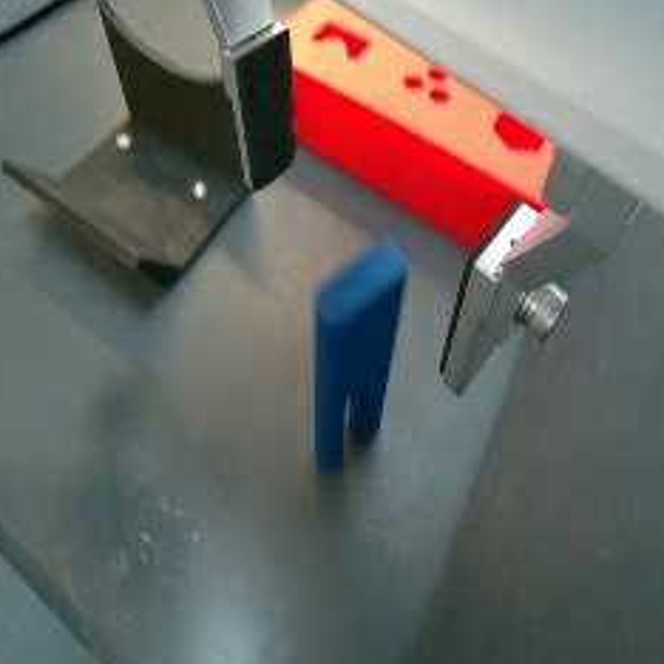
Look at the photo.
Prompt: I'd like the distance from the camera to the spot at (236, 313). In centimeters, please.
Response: 28.2cm.

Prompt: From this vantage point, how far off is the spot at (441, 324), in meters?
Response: About 0.283m.

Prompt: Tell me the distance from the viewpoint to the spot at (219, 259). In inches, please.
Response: It's about 11.9in away.

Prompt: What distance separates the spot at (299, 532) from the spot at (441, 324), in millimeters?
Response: About 132mm, straight-line.

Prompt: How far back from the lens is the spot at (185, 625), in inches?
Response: 8.0in, roughly.

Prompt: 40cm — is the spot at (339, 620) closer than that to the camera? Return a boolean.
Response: true

